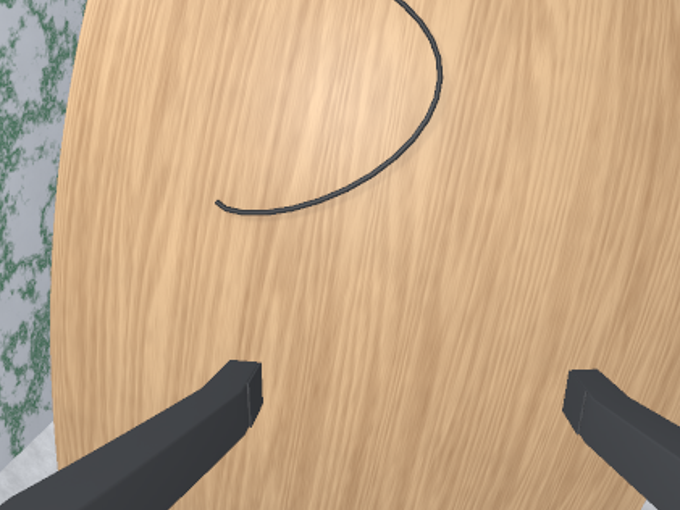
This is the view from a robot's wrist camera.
(1) where's point (666, 36) from the tool tip, lateral vertical and depth
[A] 219 millimetres right, 164 millimetres down, 258 millimetres forward [B] 219 millimetres left, 164 millimetres down, 258 millimetres forward [C] 219 millimetres left, 164 millimetres up, 258 millimetres forward [D] 219 millimetres right, 164 millimetres up, 258 millimetres forward
Solution: [D]
(2) how far is point (548, 241) away from the gripper tips
[A] 199 millimetres [B] 282 millimetres
Solution: [B]
(3) Is the gripper more to the left than point (165, 73) is?
[A] Yes [B] No
Solution: [B]
(4) How far ahead of the fingertips, along the gripper's axis, is point (165, 73)?
[A] 246 millimetres [B] 174 millimetres
Solution: [A]
